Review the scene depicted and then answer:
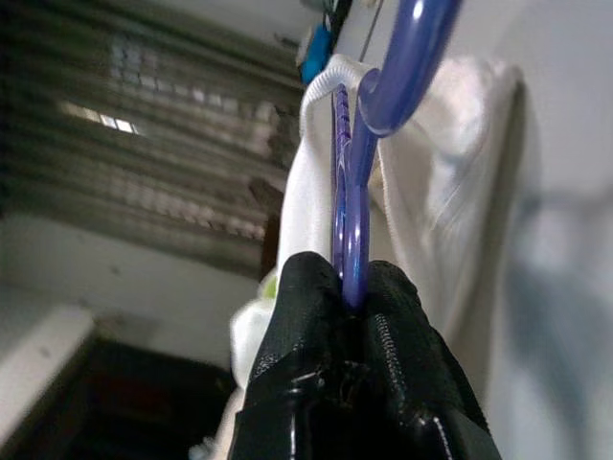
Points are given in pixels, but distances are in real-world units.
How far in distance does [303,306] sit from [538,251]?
113 mm

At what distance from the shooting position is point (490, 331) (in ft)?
0.508

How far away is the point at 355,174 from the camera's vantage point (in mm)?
83

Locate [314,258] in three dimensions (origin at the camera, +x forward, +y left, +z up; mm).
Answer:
(86, -1, -7)

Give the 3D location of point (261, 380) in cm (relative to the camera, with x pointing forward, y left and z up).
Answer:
(6.2, 0.8, -2.5)

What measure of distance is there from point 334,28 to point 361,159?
1.077m

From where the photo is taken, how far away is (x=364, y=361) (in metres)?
0.067

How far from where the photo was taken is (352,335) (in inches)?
2.80

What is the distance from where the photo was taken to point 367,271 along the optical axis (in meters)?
0.078

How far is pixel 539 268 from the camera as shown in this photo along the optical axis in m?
0.140

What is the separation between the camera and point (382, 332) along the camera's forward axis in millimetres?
66

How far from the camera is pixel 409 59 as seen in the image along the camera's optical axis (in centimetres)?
5.3

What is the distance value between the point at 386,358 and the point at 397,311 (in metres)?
0.011

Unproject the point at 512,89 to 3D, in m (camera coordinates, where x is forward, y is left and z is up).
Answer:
(0.175, -0.093, 0.064)

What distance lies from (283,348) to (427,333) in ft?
0.083

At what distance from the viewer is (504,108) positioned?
174mm
